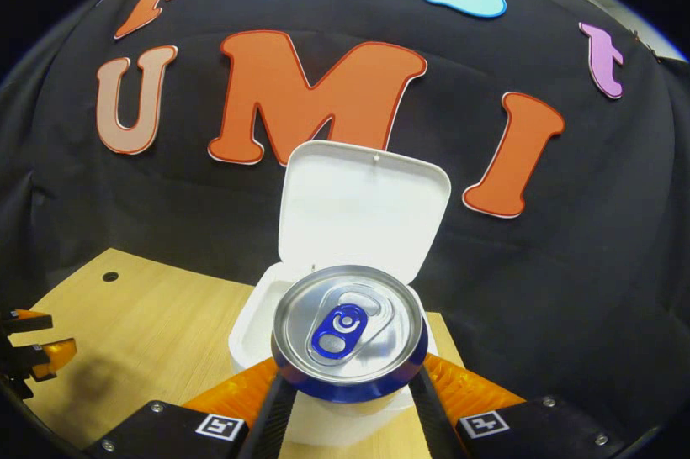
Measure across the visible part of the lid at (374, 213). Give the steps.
Actual size ≈ 18.7 cm
Edges: (282, 199), (439, 224)
Size in the image = √((439 - 282)² + (224 - 199)²) = 159 px
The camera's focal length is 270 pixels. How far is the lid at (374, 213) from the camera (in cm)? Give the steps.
Depth = focal length · actual size / size in the image = 270 · 18.7 / 159 = 31.8 cm
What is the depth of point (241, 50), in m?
0.314
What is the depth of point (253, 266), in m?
0.593
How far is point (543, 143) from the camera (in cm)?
39.2
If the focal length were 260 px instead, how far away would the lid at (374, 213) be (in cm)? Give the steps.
Depth = focal length · actual size / size in the image = 260 · 18.7 / 159 = 30.6 cm
